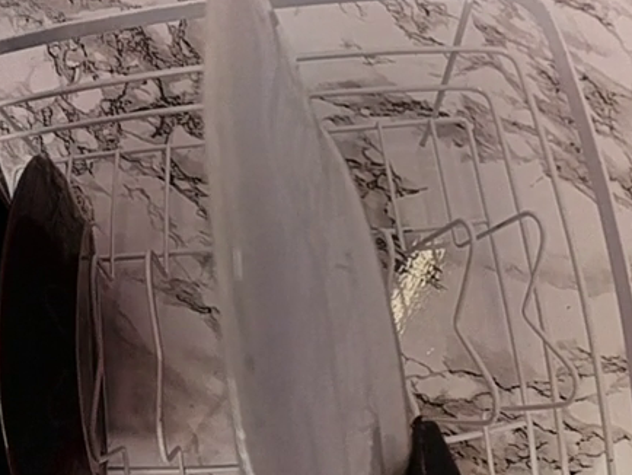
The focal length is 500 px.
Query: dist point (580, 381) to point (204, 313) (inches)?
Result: 8.4 inches.
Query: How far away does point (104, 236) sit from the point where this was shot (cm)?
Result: 28.0 centimeters.
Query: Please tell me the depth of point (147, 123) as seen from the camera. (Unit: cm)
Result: 30.0 centimeters.
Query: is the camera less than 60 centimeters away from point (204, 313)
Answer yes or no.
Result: Yes.
